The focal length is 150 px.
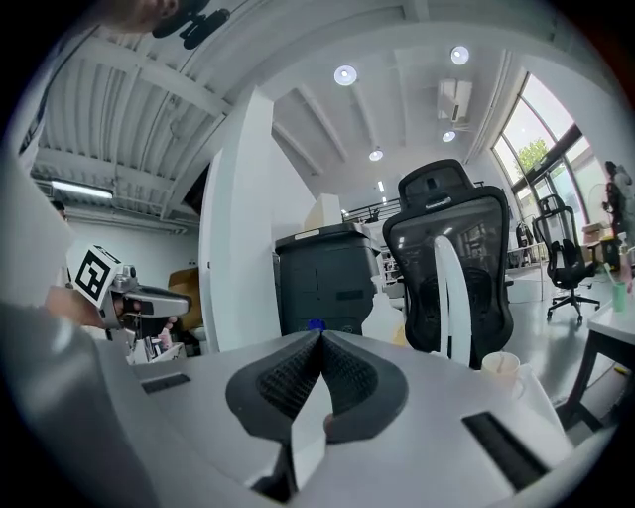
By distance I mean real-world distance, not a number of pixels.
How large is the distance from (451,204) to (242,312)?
0.903m

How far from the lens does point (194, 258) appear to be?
3301 mm

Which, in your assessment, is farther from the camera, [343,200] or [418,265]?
[343,200]

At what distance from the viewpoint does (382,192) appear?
6278mm

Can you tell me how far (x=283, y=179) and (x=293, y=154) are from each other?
4.428 meters

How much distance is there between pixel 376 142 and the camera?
5247 mm

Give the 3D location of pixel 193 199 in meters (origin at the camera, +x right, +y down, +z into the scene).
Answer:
(-2.296, -1.019, 2.149)

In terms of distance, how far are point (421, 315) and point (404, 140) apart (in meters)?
7.498

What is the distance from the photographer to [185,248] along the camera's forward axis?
313.6 centimetres

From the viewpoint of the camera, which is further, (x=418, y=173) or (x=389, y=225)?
(x=389, y=225)

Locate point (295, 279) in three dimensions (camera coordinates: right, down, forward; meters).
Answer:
(-0.134, 0.123, 0.779)

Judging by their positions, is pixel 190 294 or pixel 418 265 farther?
pixel 190 294

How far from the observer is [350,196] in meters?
6.980

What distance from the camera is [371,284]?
2.146ft

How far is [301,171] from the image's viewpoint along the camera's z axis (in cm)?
682.8

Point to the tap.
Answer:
[448,297]

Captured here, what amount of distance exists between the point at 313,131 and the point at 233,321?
683.9cm

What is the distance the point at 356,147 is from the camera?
5800mm
